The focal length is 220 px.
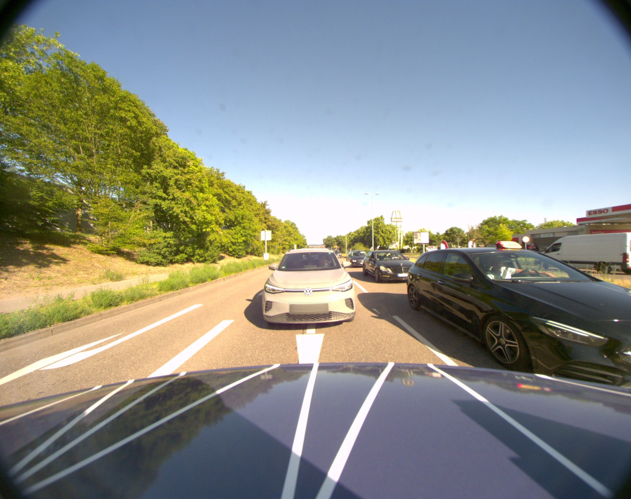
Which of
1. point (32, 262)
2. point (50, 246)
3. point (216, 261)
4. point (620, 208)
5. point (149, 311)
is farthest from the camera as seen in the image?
point (620, 208)

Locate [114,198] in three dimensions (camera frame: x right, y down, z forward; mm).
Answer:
(-14941, -3919, 16377)

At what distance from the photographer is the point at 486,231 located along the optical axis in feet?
213

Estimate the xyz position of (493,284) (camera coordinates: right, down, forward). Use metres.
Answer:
(3.38, 0.62, 4.23)

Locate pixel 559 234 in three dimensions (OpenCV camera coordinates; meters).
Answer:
(41.91, -3.10, 38.25)

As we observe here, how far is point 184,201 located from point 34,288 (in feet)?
26.4

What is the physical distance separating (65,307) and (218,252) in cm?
1700

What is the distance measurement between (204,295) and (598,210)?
4412 cm

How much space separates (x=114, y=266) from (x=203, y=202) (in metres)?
6.94

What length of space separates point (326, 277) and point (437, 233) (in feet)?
231

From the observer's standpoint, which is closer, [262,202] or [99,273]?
[99,273]

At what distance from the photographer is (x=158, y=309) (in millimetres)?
6947

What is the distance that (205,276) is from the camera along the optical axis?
10.6 metres

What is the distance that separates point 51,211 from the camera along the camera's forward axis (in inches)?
432

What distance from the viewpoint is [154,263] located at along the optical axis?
14.2m

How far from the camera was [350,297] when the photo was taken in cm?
427

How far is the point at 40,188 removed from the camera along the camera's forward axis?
35.4 feet

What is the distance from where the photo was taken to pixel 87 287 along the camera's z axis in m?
9.36

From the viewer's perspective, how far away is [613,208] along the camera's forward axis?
26055mm

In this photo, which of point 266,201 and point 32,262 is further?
point 266,201

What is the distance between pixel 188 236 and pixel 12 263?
25.8 feet

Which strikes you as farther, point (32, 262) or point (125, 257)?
point (125, 257)

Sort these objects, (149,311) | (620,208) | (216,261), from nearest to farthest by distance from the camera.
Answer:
(149,311), (216,261), (620,208)
